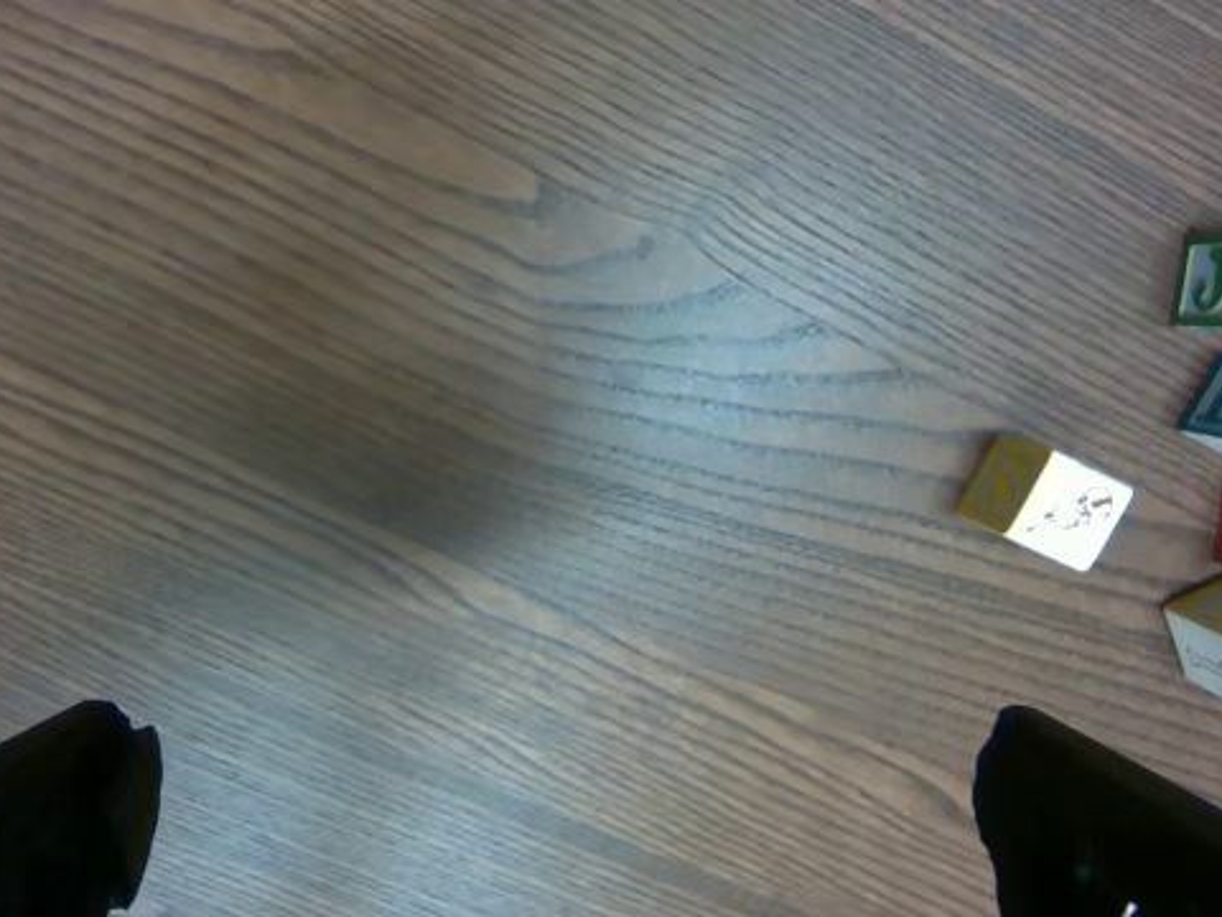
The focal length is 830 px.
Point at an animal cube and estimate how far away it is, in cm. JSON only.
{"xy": [1039, 497], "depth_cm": 25.1}
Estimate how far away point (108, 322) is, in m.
0.255
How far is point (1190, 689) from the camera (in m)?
0.301
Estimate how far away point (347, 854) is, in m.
0.295
